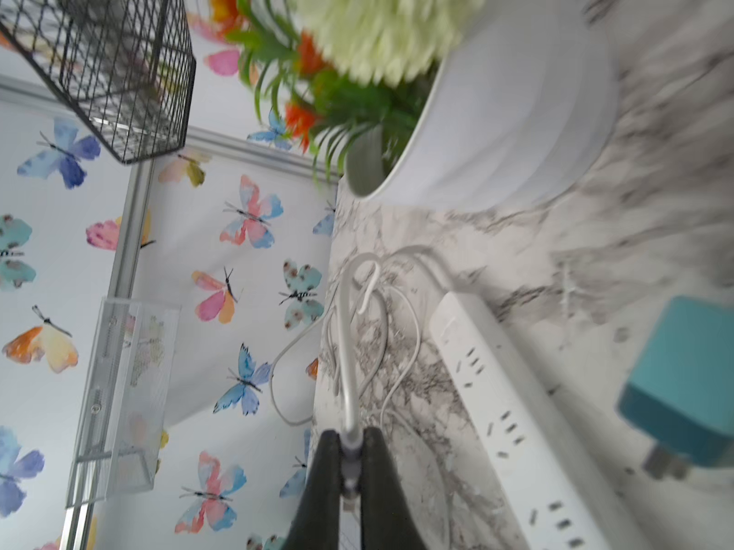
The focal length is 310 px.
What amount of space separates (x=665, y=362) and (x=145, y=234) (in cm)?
72.9

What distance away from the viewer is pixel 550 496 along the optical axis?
15.4 cm

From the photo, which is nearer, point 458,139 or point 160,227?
point 458,139

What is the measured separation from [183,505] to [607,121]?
82.6 cm

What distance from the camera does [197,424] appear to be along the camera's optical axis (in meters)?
0.610

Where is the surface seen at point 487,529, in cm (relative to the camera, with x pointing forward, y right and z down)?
(21.3, 7.9, 15.8)

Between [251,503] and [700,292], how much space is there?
0.780 m

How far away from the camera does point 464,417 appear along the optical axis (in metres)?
0.244

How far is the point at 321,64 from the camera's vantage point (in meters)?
0.137

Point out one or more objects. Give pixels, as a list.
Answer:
- white cable (350,332)

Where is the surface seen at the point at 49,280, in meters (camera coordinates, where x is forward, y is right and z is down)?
(0.522, -0.590, 0.009)

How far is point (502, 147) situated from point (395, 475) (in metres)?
0.125

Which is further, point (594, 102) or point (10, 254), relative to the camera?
point (10, 254)

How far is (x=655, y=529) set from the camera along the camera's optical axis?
0.455 feet

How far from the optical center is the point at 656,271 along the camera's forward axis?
0.493 feet

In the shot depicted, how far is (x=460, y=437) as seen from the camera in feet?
0.808

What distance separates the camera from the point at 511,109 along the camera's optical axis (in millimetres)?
127

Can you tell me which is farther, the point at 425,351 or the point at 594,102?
the point at 425,351
